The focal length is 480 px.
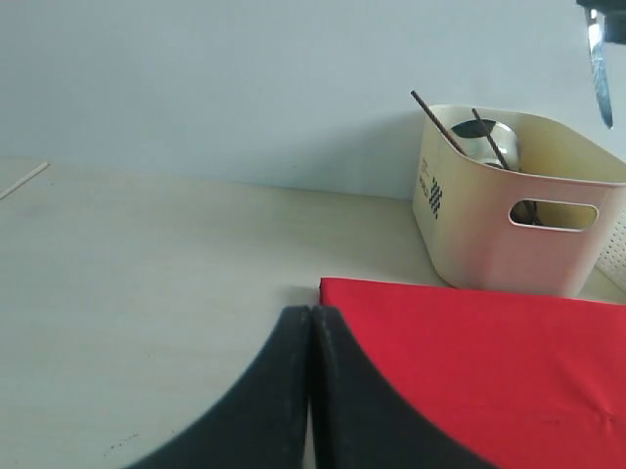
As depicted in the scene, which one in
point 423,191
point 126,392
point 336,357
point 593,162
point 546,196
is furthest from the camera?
point 423,191

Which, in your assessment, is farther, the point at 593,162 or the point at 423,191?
the point at 423,191

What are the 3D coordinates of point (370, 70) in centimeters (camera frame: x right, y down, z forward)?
(7.5, -18.1, 61.5)

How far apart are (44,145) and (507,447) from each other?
2.166ft

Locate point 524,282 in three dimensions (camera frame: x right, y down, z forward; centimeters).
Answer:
(21.5, 7.1, 48.8)

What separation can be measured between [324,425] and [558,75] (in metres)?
0.650

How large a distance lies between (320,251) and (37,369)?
293mm

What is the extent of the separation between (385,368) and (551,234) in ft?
0.692

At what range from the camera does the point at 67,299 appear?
436 mm

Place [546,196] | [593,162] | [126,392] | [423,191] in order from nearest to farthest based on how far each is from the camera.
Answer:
[126,392]
[546,196]
[593,162]
[423,191]

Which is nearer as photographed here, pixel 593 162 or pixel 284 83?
pixel 593 162

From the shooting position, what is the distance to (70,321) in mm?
411

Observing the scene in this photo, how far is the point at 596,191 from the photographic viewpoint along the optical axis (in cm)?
43.2

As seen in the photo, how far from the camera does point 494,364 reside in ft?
1.302

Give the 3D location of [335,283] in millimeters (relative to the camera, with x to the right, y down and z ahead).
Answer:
(24, 70, 472)

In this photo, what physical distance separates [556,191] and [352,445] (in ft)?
1.416

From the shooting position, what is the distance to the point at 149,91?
63.4cm

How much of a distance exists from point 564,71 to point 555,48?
0.034 meters

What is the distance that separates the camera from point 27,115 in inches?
25.76

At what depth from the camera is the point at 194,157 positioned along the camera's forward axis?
67.9 centimetres

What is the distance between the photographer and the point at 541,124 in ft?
2.076

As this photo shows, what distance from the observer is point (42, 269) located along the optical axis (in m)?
0.472

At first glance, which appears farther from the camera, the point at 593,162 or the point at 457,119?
the point at 457,119
